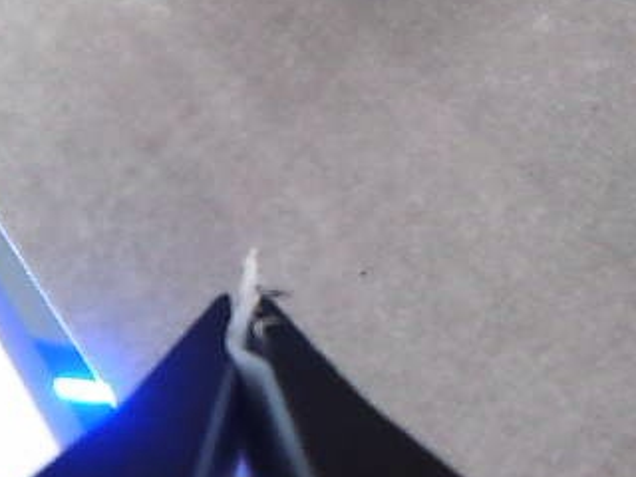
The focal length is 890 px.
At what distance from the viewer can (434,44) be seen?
33.2cm

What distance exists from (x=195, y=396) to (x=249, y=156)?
0.855ft

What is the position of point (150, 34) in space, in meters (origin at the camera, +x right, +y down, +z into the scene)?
(-0.073, -0.088, 0.379)

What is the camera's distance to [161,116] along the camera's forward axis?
1.218ft

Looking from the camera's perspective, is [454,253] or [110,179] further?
[110,179]

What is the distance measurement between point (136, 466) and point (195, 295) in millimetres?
273

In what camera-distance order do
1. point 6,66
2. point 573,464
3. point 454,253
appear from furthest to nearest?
1. point 6,66
2. point 454,253
3. point 573,464

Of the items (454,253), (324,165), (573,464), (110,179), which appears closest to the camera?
(573,464)

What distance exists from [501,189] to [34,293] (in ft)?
0.676

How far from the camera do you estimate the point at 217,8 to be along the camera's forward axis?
36.8cm

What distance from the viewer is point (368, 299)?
1.082ft

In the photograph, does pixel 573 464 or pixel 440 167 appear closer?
pixel 573 464

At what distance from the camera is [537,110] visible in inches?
12.42

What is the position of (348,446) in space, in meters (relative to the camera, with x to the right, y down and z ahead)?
(0.003, 0.020, 0.090)

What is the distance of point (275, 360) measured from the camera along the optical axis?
10.8 centimetres

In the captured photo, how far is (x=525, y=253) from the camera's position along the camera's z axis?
31.1 cm

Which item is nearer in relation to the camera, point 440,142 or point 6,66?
point 440,142

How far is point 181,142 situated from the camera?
0.366 meters

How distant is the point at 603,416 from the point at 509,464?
0.110 ft

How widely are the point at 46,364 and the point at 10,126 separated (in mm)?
109

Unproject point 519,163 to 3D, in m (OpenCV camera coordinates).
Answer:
(0.070, -0.026, 0.316)

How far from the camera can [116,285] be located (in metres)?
0.369

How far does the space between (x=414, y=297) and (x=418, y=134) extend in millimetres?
59
